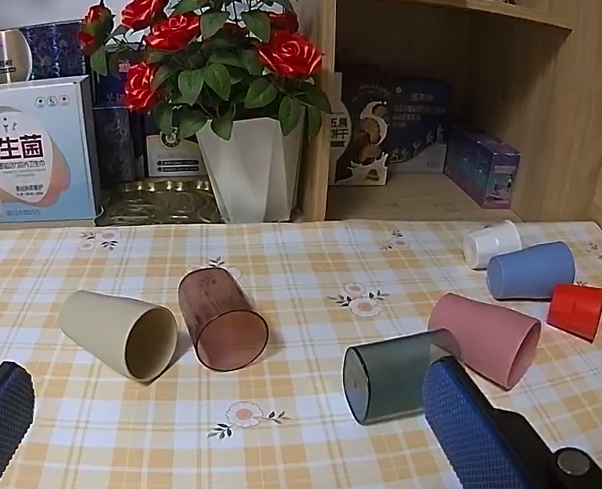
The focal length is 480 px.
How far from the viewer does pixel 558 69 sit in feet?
2.289

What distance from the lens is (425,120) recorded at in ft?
3.198

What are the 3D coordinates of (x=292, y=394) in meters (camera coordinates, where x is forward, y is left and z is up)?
(0.423, 0.005, -0.135)

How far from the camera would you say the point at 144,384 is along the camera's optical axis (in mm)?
414

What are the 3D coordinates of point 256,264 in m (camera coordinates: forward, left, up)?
(0.621, 0.057, -0.025)

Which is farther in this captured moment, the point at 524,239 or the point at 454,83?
the point at 454,83

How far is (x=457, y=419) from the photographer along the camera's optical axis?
0.102m

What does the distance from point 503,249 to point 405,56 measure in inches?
21.38

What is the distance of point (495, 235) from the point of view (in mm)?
618

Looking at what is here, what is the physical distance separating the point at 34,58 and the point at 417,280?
71.8 cm

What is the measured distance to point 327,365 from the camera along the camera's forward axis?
46.1cm

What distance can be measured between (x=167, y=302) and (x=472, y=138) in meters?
0.675

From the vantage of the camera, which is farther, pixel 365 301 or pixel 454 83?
pixel 454 83

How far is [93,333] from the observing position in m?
0.403

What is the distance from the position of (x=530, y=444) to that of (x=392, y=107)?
856 millimetres

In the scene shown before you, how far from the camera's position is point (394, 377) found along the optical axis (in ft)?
1.226

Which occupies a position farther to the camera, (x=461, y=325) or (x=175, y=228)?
(x=175, y=228)

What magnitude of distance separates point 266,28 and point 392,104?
0.408 meters

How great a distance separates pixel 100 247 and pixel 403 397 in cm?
45.3

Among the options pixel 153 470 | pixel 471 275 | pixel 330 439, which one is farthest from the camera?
pixel 471 275

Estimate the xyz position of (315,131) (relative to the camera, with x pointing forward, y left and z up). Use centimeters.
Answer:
(61.3, -2.1, 14.5)

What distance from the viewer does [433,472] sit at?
35.2cm

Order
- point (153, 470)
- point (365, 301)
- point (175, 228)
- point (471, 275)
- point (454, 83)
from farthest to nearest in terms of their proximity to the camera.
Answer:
point (454, 83)
point (175, 228)
point (471, 275)
point (365, 301)
point (153, 470)
